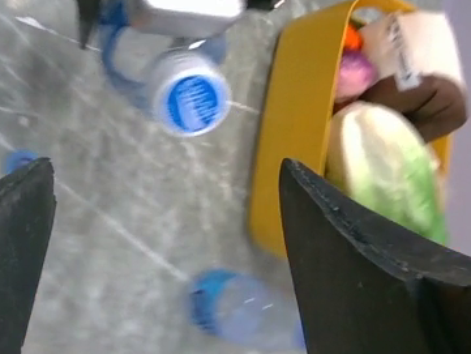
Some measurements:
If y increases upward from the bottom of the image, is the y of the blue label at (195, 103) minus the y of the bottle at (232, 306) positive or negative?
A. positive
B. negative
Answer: A
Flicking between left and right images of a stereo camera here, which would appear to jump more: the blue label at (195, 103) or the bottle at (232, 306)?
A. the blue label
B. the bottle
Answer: A
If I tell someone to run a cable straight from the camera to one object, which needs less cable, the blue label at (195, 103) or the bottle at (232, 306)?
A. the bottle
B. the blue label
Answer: B
